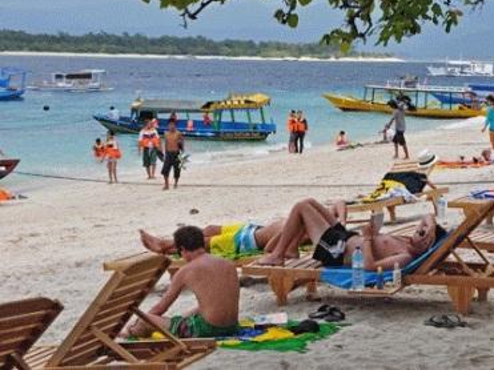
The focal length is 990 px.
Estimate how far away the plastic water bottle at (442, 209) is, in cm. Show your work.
Endpoints: (441, 196), (441, 222)
True span ≈ 28.3 cm
Span in pixels = 222 - 196 = 26 px
Depth = focal length · true span / span in pixels = 990 · 28.3 / 26 = 1077.6 cm
